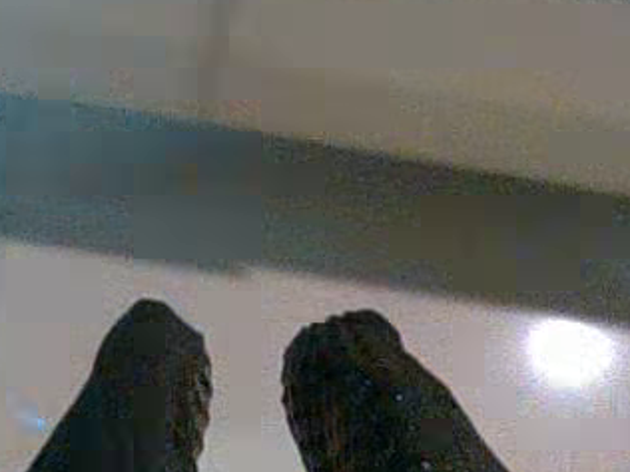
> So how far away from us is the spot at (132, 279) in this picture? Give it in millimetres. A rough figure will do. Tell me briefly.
Roughly 649 millimeters.
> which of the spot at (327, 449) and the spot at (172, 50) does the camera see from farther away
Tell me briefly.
Farther: the spot at (172, 50)
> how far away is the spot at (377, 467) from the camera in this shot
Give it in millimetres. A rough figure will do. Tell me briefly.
Around 74 millimeters.
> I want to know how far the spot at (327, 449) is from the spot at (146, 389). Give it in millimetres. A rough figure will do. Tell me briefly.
About 22 millimeters, straight-line.
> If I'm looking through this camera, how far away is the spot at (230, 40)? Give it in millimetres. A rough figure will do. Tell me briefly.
Around 473 millimeters.
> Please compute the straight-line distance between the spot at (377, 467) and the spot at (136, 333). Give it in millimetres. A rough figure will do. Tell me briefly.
Around 33 millimeters.
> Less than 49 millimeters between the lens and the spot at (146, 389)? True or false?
False.
